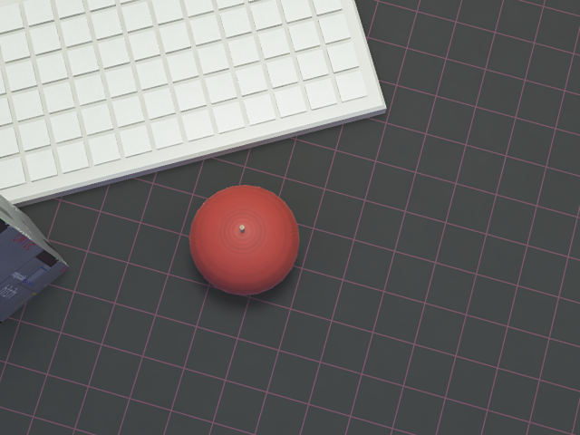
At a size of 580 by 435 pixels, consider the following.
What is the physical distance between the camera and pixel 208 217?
0.559 meters

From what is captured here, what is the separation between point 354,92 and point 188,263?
0.142 m

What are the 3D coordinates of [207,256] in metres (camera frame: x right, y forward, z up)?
(-0.045, 0.558, -0.021)

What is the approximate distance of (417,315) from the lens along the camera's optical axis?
1.973 feet

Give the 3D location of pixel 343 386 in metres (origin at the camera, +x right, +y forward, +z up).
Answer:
(0.031, 0.593, -0.099)

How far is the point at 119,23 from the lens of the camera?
61.7cm

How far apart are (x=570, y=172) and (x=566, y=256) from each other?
0.171 ft

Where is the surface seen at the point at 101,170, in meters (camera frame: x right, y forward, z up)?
(-0.111, 0.603, 0.028)

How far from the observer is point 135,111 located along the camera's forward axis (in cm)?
60.7

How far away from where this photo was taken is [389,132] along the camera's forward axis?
623mm

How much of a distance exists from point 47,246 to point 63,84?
10.1 centimetres

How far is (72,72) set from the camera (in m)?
0.611

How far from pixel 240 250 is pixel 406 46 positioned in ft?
0.589

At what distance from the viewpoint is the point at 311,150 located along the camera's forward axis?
62.0cm

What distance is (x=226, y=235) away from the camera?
1.811 feet

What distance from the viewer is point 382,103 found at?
0.612 meters

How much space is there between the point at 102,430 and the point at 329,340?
141 millimetres

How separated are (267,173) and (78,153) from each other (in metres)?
0.113
